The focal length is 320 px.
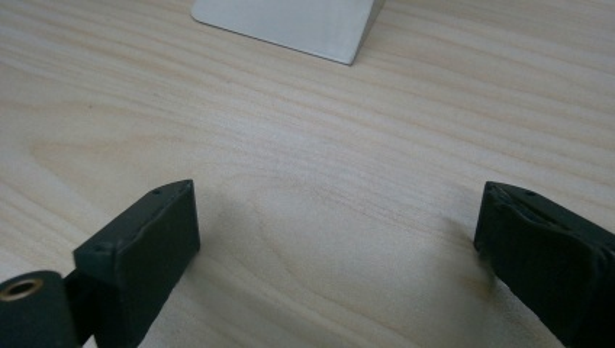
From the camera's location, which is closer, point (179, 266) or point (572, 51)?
point (179, 266)

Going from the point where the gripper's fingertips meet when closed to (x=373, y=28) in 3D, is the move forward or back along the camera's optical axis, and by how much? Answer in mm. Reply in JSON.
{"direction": "forward", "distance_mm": 36}

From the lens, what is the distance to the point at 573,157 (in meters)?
0.114

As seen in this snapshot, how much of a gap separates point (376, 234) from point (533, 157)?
0.067 meters

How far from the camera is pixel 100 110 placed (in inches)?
4.88

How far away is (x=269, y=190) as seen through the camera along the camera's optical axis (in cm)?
10.7

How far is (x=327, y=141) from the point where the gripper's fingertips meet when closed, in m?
0.019

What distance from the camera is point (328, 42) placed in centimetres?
14.0

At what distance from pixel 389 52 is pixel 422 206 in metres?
0.073

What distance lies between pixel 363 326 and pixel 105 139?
0.111 meters

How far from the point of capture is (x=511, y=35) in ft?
0.476

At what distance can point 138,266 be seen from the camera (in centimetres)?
6.0

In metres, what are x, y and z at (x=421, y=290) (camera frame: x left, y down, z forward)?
(-0.034, 0.034, 0.092)

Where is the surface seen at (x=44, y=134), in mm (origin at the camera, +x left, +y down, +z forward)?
(100, -15, 119)

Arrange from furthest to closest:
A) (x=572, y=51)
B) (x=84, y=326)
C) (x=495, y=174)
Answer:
1. (x=572, y=51)
2. (x=495, y=174)
3. (x=84, y=326)

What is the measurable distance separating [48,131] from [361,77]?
125 millimetres

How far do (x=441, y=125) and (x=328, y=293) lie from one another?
76 millimetres

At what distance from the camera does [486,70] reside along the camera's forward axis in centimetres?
13.5

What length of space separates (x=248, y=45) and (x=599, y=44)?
0.520 ft

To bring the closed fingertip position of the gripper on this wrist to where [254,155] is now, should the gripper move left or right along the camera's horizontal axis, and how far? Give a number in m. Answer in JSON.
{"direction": "left", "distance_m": 0.028}

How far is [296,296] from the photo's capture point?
0.091 meters

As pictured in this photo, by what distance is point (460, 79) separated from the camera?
13.2 cm

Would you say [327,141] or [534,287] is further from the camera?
[327,141]

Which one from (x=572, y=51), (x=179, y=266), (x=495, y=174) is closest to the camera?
(x=179, y=266)

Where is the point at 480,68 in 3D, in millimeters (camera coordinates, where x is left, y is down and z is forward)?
(-75, -45, 135)

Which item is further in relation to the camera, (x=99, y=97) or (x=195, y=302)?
(x=99, y=97)

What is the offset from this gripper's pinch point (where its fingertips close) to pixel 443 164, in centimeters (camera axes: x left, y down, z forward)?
(-4.0, -1.0, 0.0)
